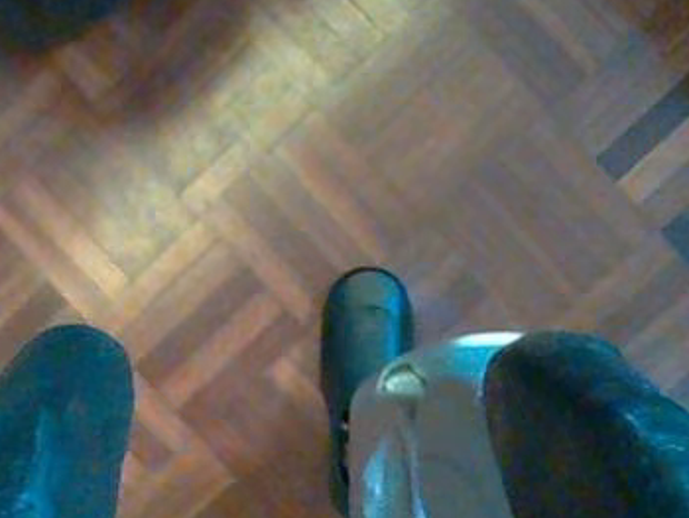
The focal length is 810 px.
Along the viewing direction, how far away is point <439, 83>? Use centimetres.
64.0 cm
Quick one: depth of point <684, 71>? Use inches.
25.7 in
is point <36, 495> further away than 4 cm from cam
yes
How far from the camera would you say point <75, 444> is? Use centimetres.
7.0 cm
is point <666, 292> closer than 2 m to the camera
yes
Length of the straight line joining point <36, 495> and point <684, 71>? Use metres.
0.677 m
